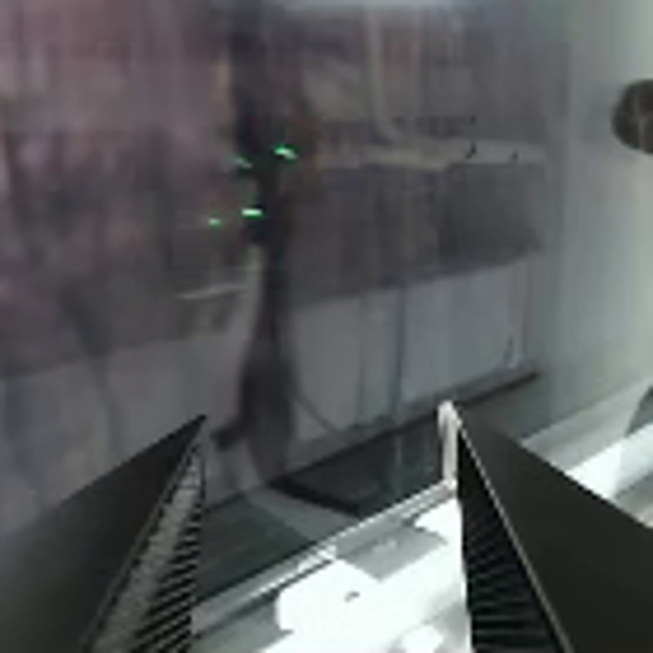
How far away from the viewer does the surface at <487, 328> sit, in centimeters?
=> Approximately 62.2 centimetres
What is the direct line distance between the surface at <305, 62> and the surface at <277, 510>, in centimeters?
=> Approximately 19.8 centimetres
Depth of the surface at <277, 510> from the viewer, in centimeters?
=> Approximately 50.6 centimetres
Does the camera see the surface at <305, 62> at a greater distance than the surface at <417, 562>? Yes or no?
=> No
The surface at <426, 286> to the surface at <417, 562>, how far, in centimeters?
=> Approximately 15.0 centimetres
